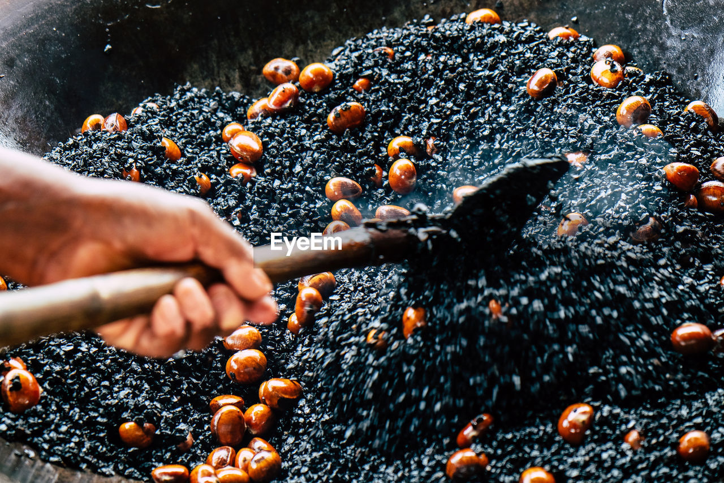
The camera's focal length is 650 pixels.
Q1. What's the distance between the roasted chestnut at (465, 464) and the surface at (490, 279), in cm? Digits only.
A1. 12.7

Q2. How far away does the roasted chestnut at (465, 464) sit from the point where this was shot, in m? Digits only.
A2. 0.420

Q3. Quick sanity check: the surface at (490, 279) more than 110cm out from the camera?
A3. nope

